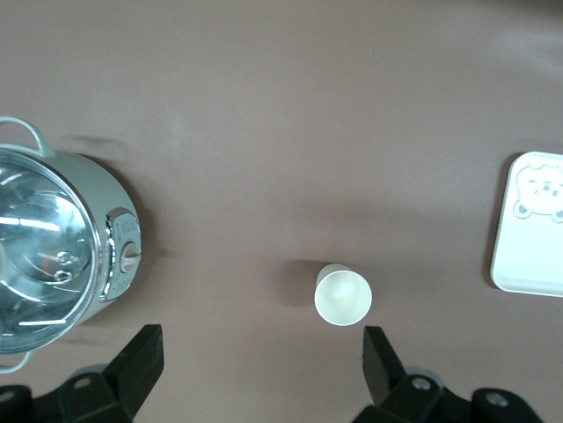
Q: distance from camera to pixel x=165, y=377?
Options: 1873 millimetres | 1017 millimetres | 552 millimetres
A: 552 millimetres
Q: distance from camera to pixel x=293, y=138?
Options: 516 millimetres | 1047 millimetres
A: 516 millimetres
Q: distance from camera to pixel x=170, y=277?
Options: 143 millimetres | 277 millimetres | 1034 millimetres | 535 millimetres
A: 535 millimetres
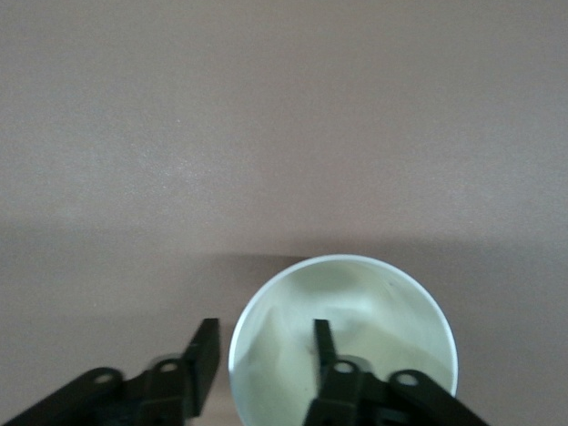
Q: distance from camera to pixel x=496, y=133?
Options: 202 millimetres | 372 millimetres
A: 202 millimetres
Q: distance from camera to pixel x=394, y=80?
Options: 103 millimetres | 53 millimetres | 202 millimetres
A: 202 millimetres
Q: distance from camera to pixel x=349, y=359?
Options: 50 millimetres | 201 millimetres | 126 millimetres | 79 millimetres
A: 126 millimetres
